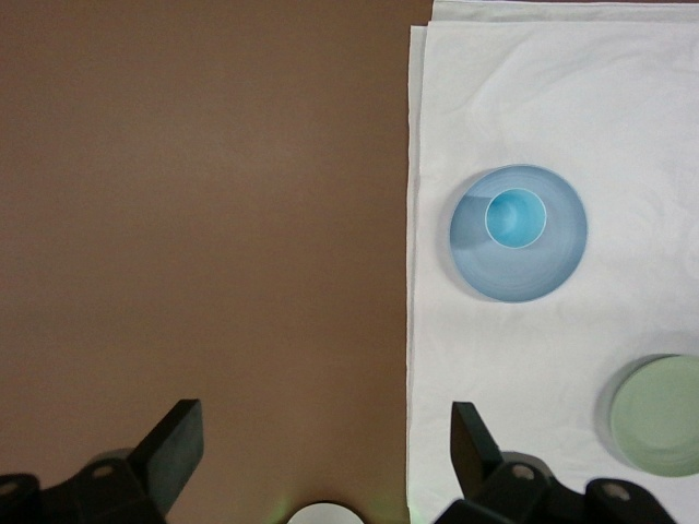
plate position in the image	x=552, y=257
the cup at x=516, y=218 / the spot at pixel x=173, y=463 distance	57.7 centimetres
